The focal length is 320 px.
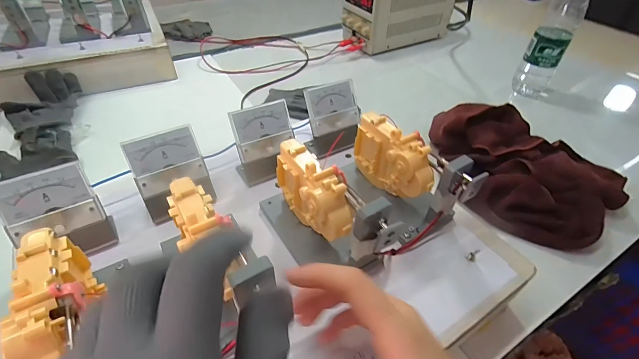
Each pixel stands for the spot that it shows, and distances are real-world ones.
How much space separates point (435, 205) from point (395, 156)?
0.060 metres

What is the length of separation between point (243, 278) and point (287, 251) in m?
0.114

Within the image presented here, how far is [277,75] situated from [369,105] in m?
0.210

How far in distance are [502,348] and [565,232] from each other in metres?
0.174

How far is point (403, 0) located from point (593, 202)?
1.833ft

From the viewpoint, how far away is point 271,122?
355 mm

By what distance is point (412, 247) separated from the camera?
0.310 m

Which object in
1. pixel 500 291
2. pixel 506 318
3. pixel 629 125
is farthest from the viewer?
pixel 629 125

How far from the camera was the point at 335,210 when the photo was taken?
253 mm

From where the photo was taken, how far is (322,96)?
15.04 inches

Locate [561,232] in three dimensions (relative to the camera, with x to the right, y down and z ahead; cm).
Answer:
(29.3, 6.4, 39.3)

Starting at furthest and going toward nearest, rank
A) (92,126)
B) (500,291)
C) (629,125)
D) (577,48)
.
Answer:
(577,48), (629,125), (92,126), (500,291)

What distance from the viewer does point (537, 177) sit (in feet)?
1.394

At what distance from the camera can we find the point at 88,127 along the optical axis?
0.528 metres

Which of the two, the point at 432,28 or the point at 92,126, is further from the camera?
the point at 432,28

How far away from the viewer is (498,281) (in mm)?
286

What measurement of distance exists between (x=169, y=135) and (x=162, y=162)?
2.7cm

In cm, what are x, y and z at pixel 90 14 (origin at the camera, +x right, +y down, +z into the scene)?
(-51.4, -37.0, 72.8)

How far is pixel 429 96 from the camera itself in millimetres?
669

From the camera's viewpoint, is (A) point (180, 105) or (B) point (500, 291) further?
(A) point (180, 105)

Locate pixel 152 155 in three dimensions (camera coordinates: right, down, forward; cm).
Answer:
(-15.7, -2.3, 30.5)

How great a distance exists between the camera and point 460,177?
0.281 meters

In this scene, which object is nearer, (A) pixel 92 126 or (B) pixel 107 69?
(A) pixel 92 126
